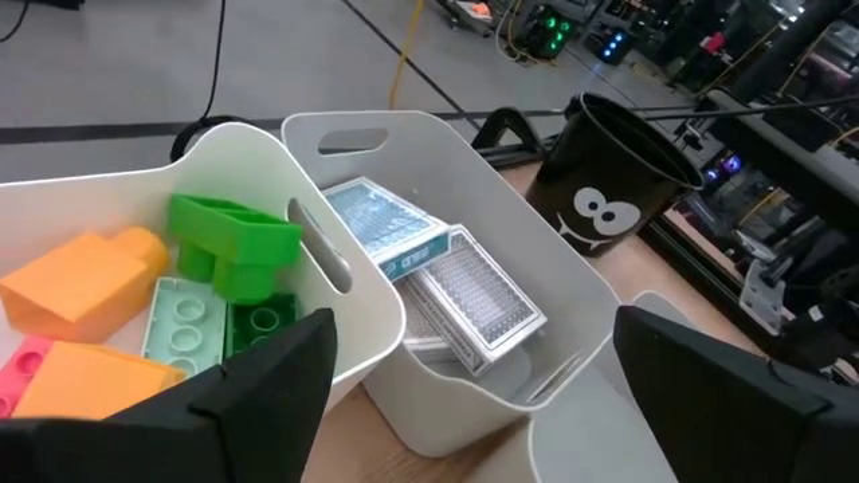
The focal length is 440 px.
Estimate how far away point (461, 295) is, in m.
0.26
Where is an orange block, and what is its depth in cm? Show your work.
Pixel: (78, 290)
Endpoints: (65, 244), (114, 332)
Size in pixels = √((114 − 65)² + (332 − 244)²) = 101 px
Physical size ≈ 4.2 cm
Distance = focal length × physical size ÷ size in pixels = 440 × 4.2 ÷ 101 = 18.3 cm
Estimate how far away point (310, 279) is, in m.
0.22
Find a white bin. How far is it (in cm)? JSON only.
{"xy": [439, 409], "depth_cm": 19.5}
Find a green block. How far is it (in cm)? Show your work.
Pixel: (255, 321)
Endpoints: (225, 332), (297, 304)
Size in pixels = √((297 − 225)² + (332 − 304)²) = 77 px
Physical size ≈ 3.6 cm
Distance = focal length × physical size ÷ size in pixels = 440 × 3.6 ÷ 77 = 20.6 cm
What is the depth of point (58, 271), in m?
0.17
